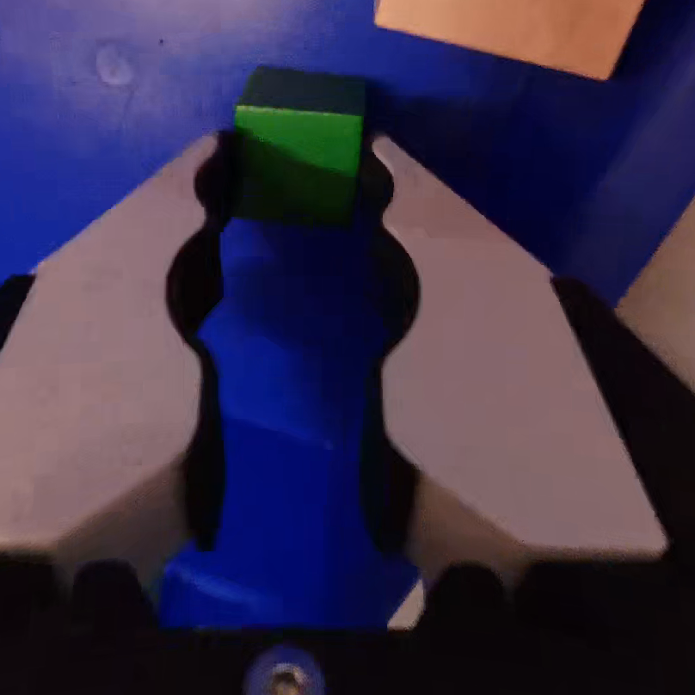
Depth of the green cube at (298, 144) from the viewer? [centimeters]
12.8
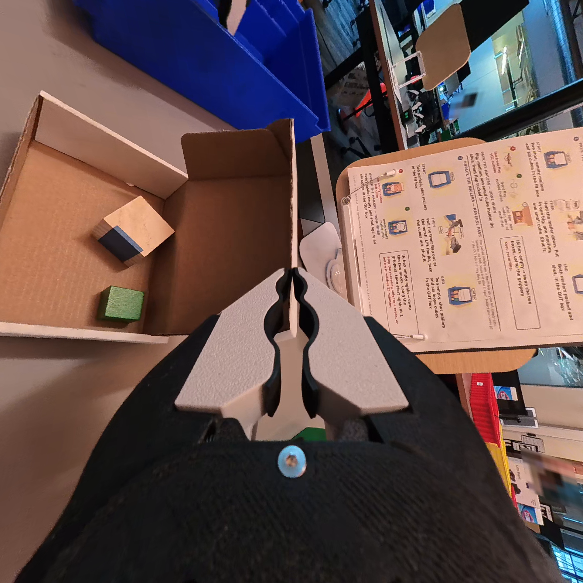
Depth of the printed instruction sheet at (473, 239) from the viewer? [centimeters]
34.7
